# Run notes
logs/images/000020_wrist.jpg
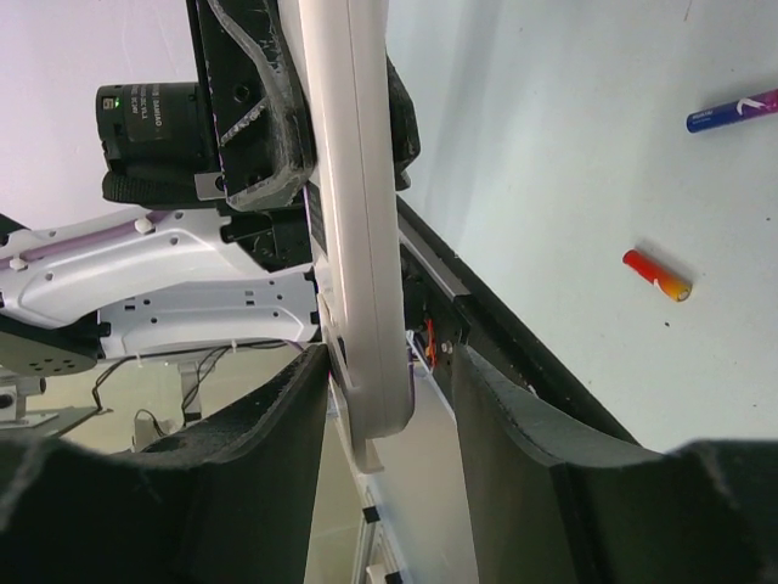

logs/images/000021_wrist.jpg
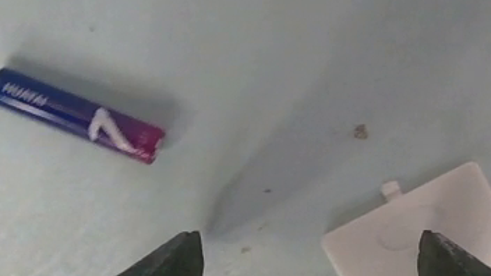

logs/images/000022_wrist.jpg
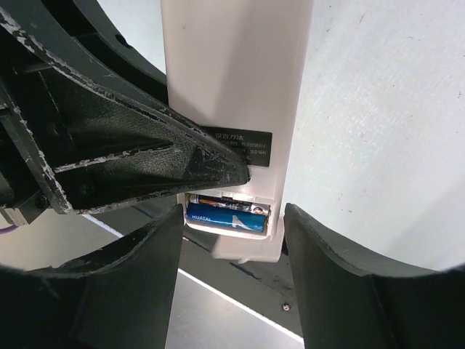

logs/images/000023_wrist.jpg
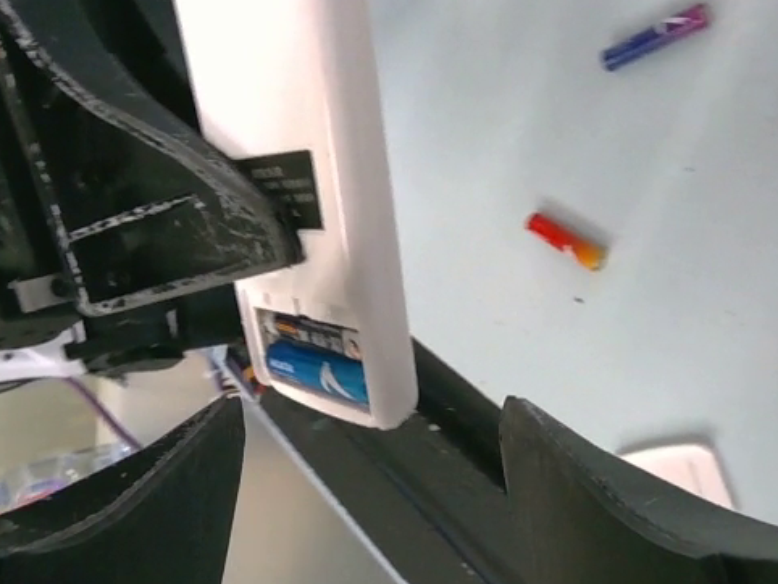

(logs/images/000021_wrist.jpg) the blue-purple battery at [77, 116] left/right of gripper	left
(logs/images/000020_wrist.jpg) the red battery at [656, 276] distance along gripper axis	4 in
